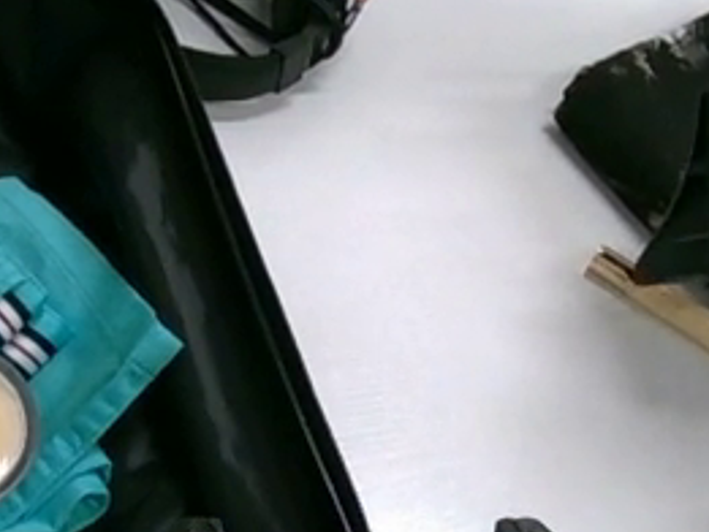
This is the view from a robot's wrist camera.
camera-to-spot at pixel (129, 74) distance (inches) = 20
the spot at pixel (387, 120) observed depth (inches) = 27
the spot at pixel (664, 394) depth from viewpoint (inches) = 24
